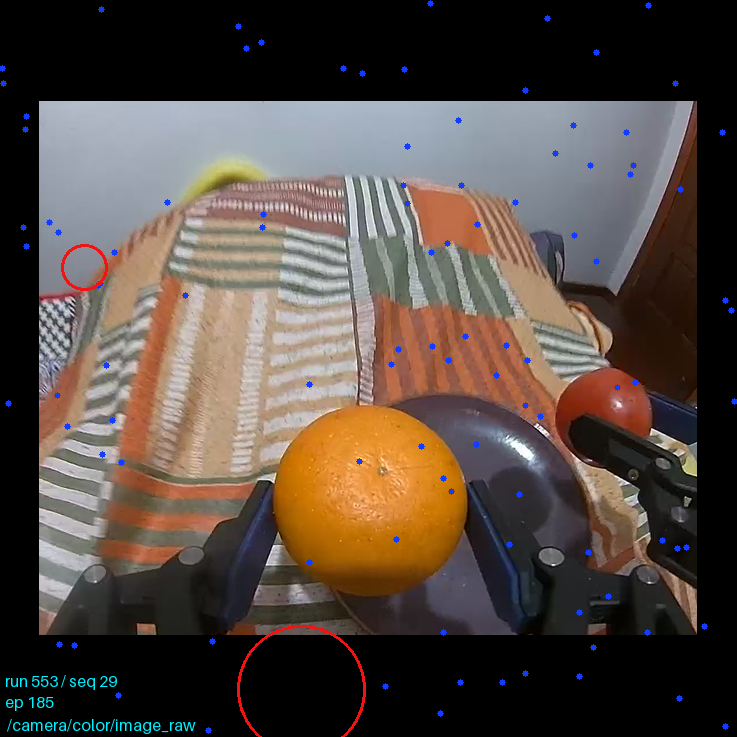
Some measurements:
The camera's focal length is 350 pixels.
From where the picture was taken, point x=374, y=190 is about 49.4 centimeters away.
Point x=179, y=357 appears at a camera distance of 25.9 centimeters.
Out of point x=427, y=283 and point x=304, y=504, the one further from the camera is point x=427, y=283.
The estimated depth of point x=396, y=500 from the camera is 9.1 centimeters.
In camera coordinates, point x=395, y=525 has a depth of 8.8 centimeters.
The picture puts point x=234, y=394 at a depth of 27.5 centimeters.
